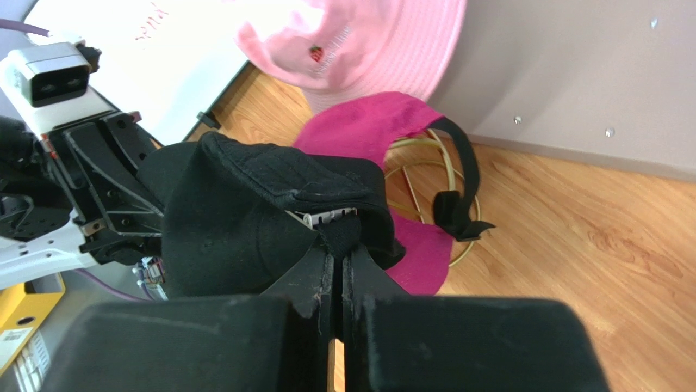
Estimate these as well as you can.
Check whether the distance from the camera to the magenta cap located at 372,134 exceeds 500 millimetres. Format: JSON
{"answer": false}

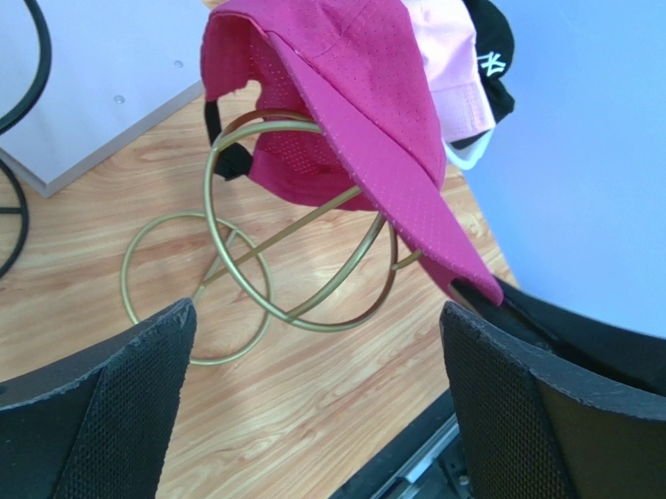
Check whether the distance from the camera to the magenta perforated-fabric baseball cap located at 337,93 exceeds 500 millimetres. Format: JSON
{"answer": false}

